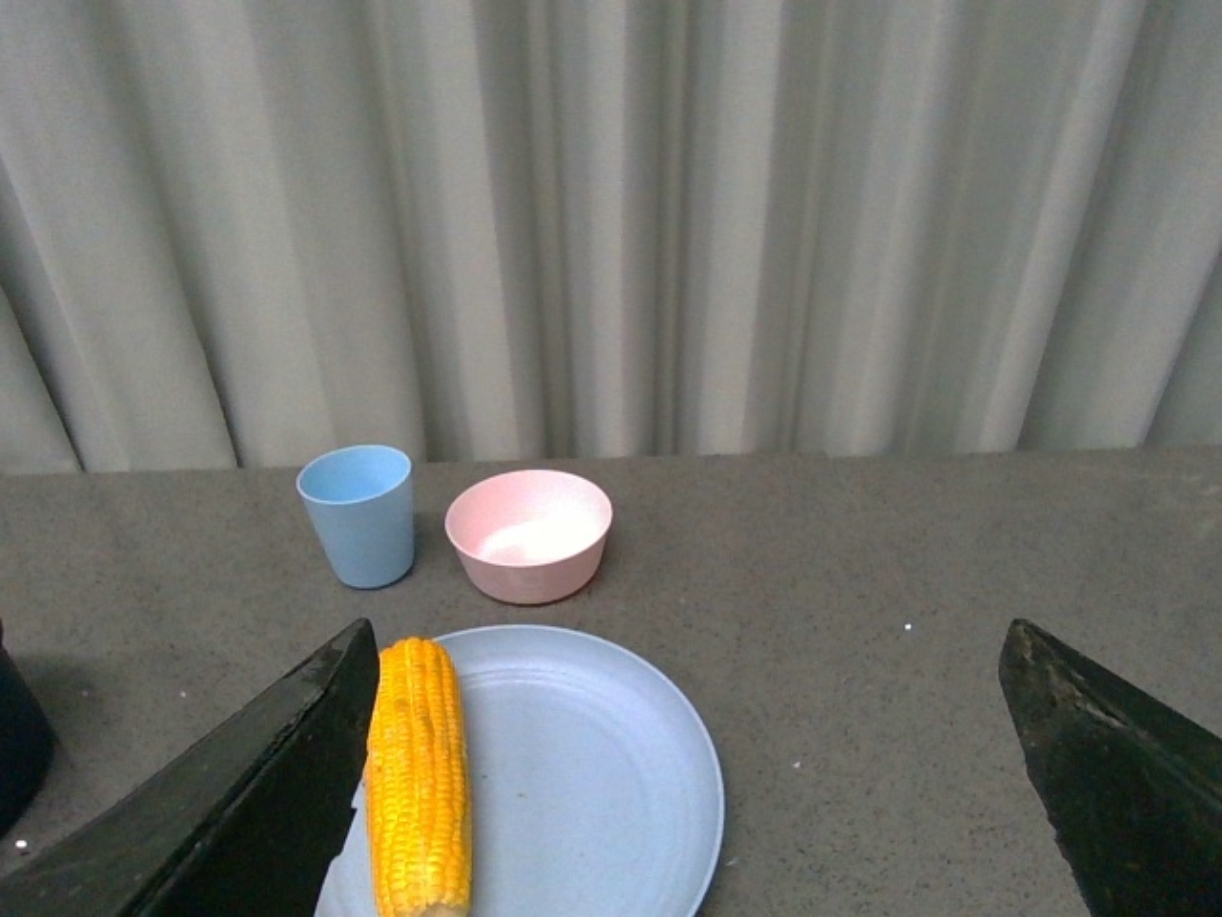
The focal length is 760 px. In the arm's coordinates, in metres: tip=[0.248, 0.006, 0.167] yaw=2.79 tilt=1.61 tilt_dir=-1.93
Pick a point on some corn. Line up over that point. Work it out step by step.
Corn: pixel (421, 772)
Where the gripper would land: below the picture
Offset right in the picture ≈ -0.103 m
Offset up in the picture ≈ 0.167 m
Picture right, in the arm's axes = (cos(yaw), sin(yaw)) = (cos(2.79), sin(2.79)) = (-0.939, 0.344)
Picture up, in the arm's axes = (-sin(yaw), cos(yaw)) = (-0.344, -0.939)
Move = offset right * picture right + offset up * picture up = -0.103 * (-0.939, 0.344) + 0.167 * (-0.344, -0.939) = (0.039, -0.192) m
New position = tip + move = (0.248, 0.006) + (0.039, -0.192) = (0.287, -0.186) m
Distance to move = sqrt(0.039^2 + (-0.192)^2) = 0.196 m
Lined up before the move (within 0.02 m)? 0.196 >= 0.02, so no
